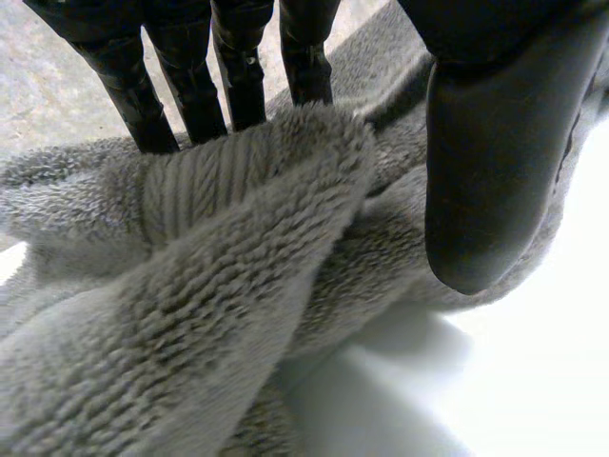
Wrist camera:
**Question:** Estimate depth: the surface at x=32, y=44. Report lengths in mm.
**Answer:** 483 mm

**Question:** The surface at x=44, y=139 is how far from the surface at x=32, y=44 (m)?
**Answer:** 0.120 m

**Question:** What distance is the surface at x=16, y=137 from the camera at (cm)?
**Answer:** 49.5 cm

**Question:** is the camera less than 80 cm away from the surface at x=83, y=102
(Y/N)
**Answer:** Y

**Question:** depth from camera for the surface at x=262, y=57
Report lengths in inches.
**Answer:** 25.9 in

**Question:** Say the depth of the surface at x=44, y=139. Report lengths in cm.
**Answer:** 51.2 cm

